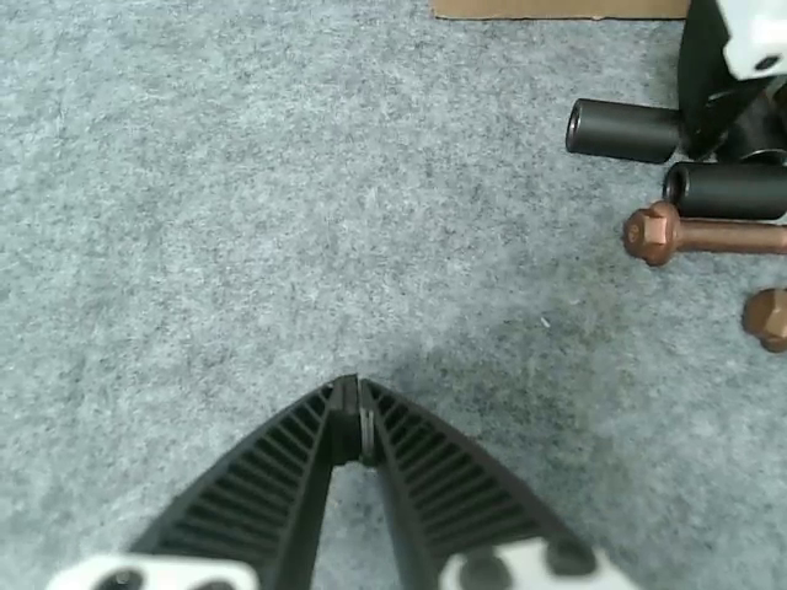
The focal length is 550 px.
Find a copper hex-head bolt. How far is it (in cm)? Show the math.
Pixel: (766, 307)
Opposite edges: (764, 290), (764, 348)
Size in pixels = 348 - 290 = 58 px
Physical size: about 1.8 cm
Distance from the camera = focal length * physical size / size in pixels = 550 * 1.8 / 58 = 17.1 cm
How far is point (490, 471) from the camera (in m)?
0.10
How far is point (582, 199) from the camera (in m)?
0.20
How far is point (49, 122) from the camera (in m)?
0.22
